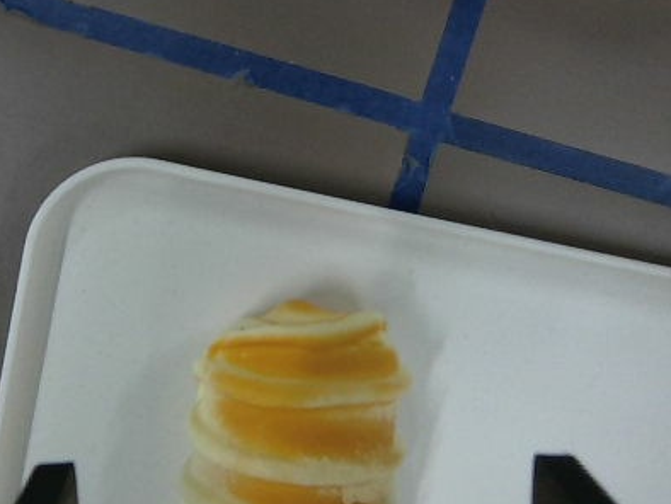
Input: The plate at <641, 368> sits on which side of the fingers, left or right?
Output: right
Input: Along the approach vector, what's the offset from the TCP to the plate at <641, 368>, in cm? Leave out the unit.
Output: 10.1
